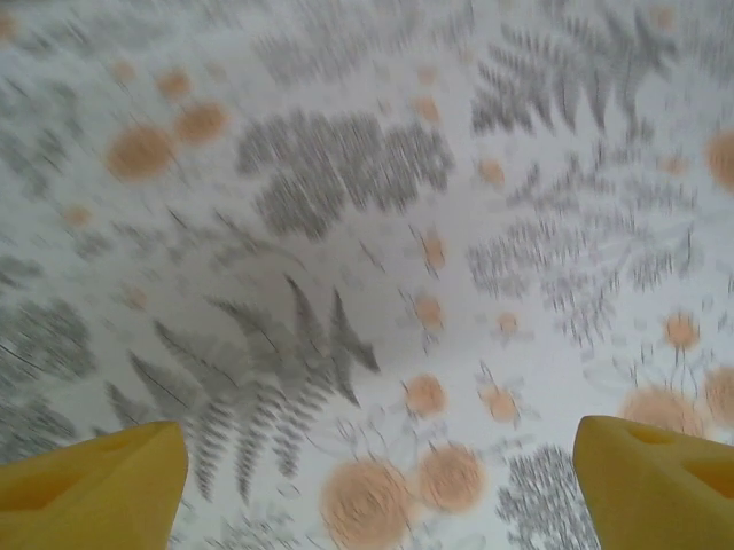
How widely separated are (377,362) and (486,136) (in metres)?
0.15

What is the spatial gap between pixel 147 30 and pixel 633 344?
36.7cm

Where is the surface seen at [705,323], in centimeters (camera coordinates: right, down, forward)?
(17.6, 2.5, 23.3)

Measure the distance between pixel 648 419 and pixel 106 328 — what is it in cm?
28.0

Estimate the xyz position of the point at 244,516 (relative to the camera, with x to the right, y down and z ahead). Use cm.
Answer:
(-5.8, 11.1, 20.4)

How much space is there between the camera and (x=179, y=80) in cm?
29.3

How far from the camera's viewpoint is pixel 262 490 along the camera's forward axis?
0.21 metres

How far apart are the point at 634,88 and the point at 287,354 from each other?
27.4cm

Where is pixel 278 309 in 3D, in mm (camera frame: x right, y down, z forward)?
(-49, 18, 238)

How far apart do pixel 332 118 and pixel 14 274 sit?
0.667 ft

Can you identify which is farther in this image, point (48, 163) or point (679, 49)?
point (679, 49)

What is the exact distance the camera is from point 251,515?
204 millimetres

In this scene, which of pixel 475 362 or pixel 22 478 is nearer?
pixel 22 478

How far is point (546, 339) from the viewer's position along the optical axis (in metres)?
0.23

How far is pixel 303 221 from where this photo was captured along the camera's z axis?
10.08 inches

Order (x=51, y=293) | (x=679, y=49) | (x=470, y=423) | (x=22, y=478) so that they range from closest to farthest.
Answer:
(x=22, y=478), (x=470, y=423), (x=51, y=293), (x=679, y=49)

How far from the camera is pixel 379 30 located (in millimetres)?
306

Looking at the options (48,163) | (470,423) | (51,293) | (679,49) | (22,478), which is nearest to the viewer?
(22,478)

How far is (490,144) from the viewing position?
0.895 ft

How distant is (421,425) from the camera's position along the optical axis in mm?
217

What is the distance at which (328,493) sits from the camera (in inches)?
8.15

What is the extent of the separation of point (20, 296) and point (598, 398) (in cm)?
31.0

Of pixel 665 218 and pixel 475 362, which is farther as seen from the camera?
pixel 665 218
